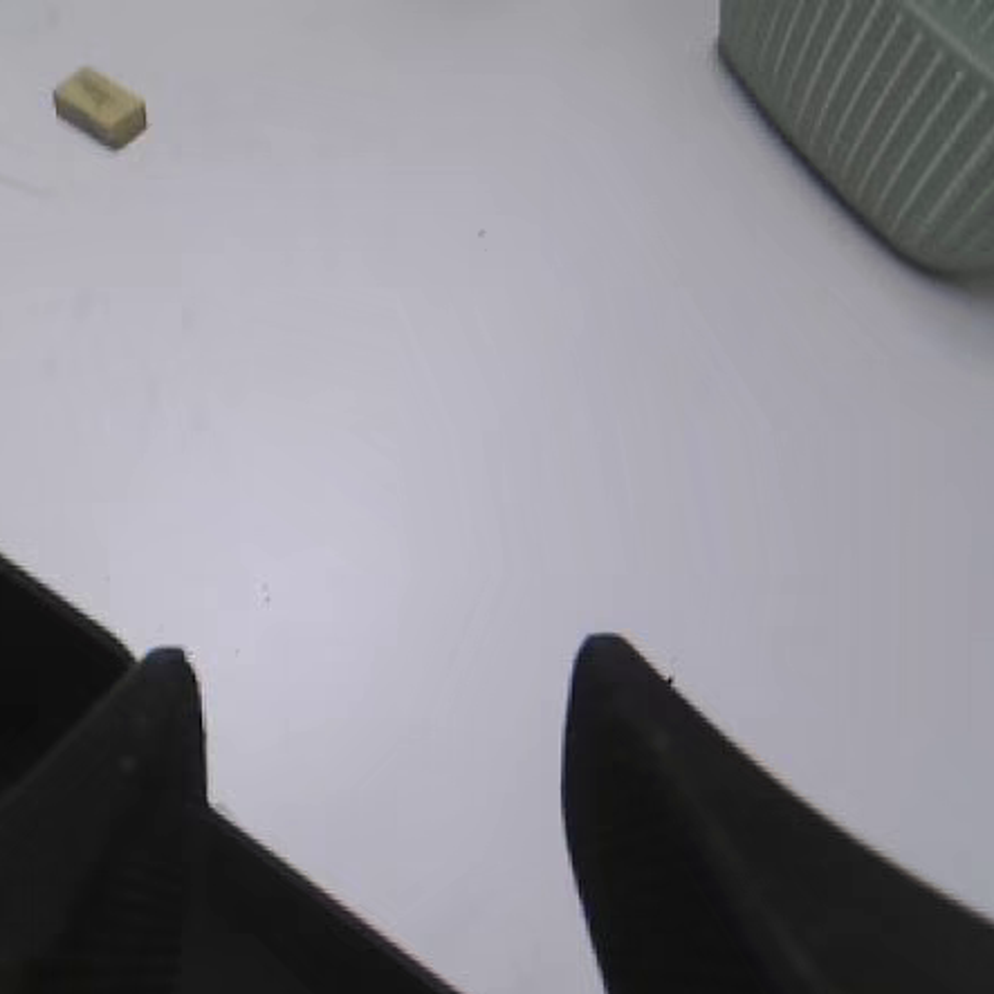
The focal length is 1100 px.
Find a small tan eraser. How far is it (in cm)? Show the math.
Position in the image: (90, 99)
Edge pixels: (62, 83), (140, 132)
Span in the image = √((140 − 62)² + (132 − 83)²) = 92 px
Actual span ≈ 3.6 cm
Distance = focal length × actual span ÷ span in the image = 1100 × 3.6 ÷ 92 = 43.0 cm
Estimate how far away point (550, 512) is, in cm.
38.9
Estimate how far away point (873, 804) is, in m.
0.348
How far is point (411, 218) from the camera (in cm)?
45.2
